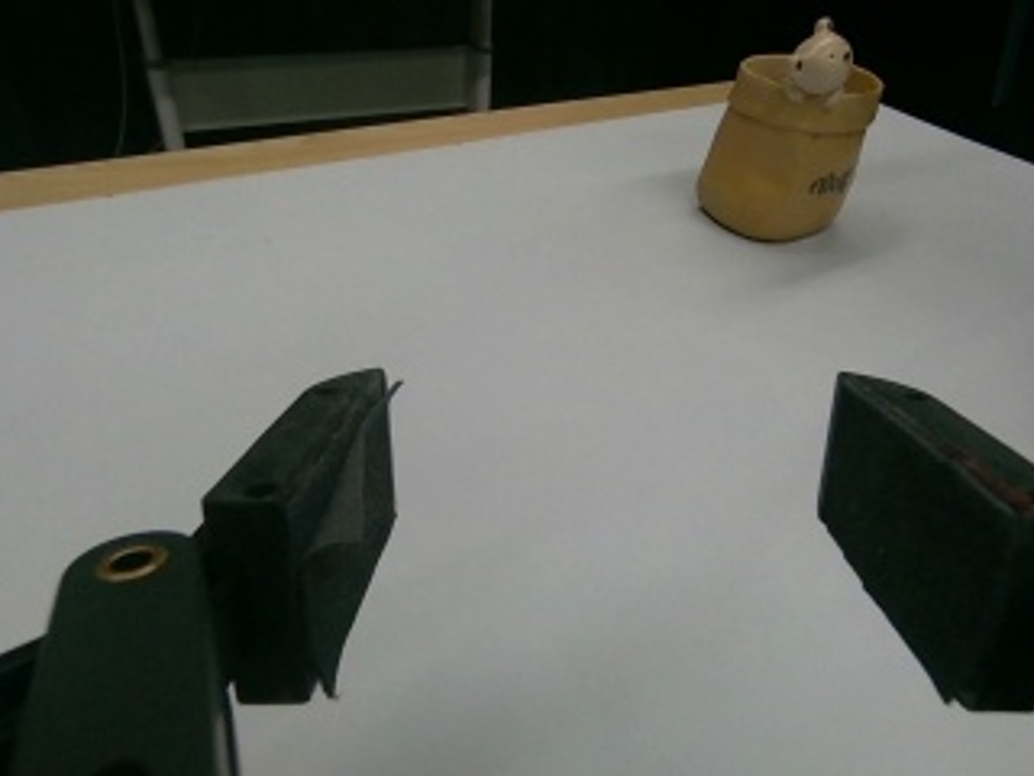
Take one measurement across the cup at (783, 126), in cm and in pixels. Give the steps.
True span: about 7.2 cm
Edge pixels: (728, 105), (858, 154)
Span in pixels = sqrt((858 - 728)^2 + (154 - 105)^2) = 139 px
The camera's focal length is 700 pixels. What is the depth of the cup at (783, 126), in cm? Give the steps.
Depth = focal length * true span / span in pixels = 700 * 7.2 / 139 = 36.3 cm
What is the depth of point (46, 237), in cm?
31.9
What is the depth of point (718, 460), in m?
0.248
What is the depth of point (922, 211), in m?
0.435
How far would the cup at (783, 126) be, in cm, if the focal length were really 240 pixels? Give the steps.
Depth = focal length * true span / span in pixels = 240 * 7.2 / 139 = 12.4 cm
